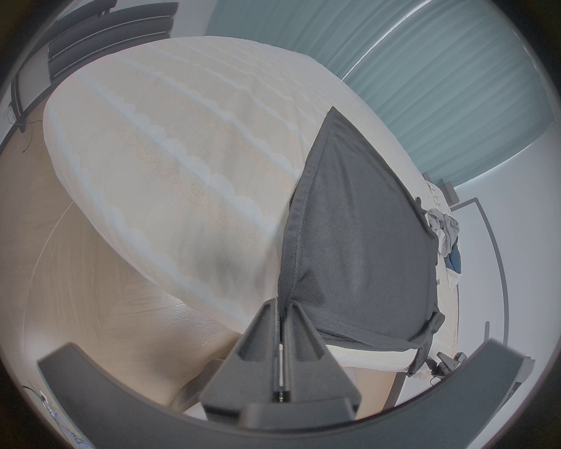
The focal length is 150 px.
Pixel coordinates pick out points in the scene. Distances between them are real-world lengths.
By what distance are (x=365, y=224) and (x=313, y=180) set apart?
106 millimetres

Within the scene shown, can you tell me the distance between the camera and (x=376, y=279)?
0.600 ft

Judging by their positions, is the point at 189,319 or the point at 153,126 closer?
the point at 153,126

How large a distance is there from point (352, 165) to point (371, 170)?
0.07m

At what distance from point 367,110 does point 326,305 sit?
1.08 m

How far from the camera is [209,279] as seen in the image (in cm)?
10.0

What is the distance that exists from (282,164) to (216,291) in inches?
5.60

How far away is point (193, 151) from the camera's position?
0.12m

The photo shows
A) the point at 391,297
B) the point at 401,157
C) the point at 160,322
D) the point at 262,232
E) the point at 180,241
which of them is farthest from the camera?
the point at 401,157

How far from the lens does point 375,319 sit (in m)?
0.16

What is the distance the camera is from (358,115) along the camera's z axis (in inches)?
18.81

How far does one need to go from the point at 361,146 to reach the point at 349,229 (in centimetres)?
24.6

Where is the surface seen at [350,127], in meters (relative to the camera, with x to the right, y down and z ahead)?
(0.168, -0.229, 0.303)

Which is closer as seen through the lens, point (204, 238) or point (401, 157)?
point (204, 238)

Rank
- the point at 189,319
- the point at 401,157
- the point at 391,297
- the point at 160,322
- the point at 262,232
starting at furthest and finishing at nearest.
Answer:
the point at 401,157 > the point at 189,319 > the point at 160,322 > the point at 391,297 > the point at 262,232

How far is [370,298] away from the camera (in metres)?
0.17

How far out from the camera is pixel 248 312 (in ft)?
0.35

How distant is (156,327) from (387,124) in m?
2.09

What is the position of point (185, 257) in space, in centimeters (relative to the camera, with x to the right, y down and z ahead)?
(-6.7, 2.4, 9.6)

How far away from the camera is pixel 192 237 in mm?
101

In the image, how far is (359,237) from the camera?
189mm

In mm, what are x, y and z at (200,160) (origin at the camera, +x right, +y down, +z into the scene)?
(-70, -56, 118)

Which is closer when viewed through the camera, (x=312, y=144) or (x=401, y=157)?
(x=312, y=144)
